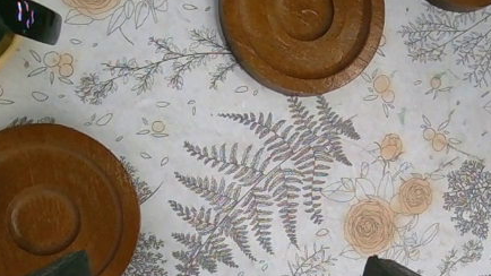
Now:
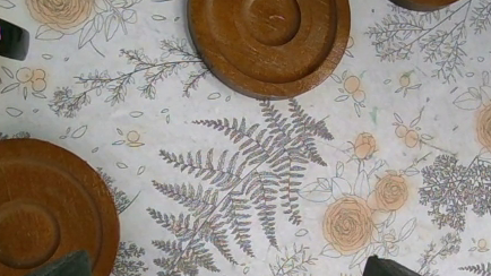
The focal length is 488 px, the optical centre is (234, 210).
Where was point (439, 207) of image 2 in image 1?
[463, 213]
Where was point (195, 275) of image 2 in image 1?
[213, 270]
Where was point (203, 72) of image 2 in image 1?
[231, 65]
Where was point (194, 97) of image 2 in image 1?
[221, 90]
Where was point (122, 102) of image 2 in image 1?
[149, 91]
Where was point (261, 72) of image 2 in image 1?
[291, 68]
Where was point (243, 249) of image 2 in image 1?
[263, 246]
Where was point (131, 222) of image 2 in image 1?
[152, 213]
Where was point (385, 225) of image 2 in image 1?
[407, 229]
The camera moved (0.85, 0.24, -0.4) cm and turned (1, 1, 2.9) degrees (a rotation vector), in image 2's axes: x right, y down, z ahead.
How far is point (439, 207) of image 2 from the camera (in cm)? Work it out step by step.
In image 1: (463, 213)
Lens distortion: small
Corrected for the turn = (463, 213) rotated by (-1, -1, -2.9) degrees = (453, 210)
Parallax in x = 453 - 439 = 14 px
Pixels from centre = 453 - 234 = 219 px
Depth = (focal length * move right - pixels from centre * move ahead) / parallax = (488 * 0.85 - 219 * (-0.4)) / 14 = (414.8 - (-87.6)) / 14 = 502.4 / 14 = 35.9 cm
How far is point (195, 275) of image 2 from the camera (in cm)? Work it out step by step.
In image 1: (213, 270)
Lens distortion: small
Corrected for the turn = (213, 270) rotated by (-1, -1, -2.9) degrees = (208, 280)
Parallax in x = 208 - 195 = 13 px
Pixels from centre = 208 - 234 = -26 px
Depth = (focal length * move right - pixels from centre * move ahead) / parallax = (488 * 0.85 - (-26) * (-0.4)) / 13 = (414.8 - 10.4) / 13 = 404.4 / 13 = 31.1 cm
